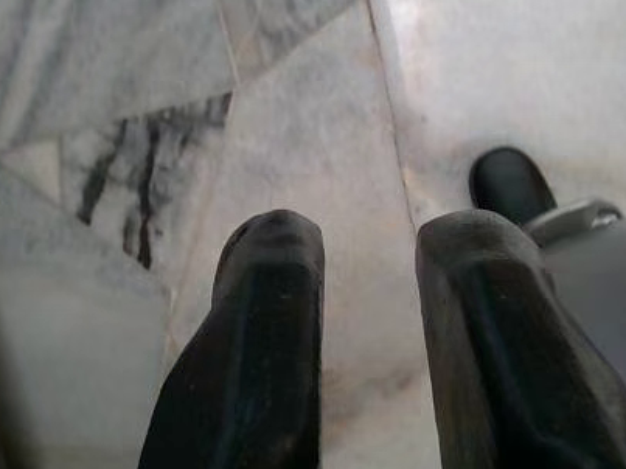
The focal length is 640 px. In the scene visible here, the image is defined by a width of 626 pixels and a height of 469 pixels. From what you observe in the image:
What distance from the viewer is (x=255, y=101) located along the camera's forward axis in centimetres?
60.8

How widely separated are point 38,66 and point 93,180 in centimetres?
13.0

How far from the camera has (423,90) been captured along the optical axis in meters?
0.584

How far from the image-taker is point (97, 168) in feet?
2.134

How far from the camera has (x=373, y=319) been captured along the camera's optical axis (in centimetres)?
63.5

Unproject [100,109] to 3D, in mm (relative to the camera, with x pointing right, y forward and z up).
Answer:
(-217, 636, 128)

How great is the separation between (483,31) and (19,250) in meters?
0.532

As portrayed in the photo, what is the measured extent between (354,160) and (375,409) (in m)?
0.256

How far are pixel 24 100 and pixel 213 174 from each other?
8.53 inches

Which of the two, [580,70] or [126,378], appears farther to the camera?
[126,378]

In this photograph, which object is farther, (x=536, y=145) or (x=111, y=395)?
(x=111, y=395)

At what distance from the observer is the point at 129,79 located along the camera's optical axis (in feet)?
2.048

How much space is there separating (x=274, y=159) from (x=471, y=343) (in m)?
0.559

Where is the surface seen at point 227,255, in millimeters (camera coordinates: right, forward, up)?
(-12, 91, -3)

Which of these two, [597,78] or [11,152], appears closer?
[597,78]

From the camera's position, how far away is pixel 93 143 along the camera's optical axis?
2.118 feet

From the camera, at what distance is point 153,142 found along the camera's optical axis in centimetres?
63.4

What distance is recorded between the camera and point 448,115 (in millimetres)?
585

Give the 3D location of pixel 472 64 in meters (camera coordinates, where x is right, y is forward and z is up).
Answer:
(0.150, 0.573, 0.160)

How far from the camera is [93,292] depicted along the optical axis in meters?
0.679

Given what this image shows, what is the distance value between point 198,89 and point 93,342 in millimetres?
299
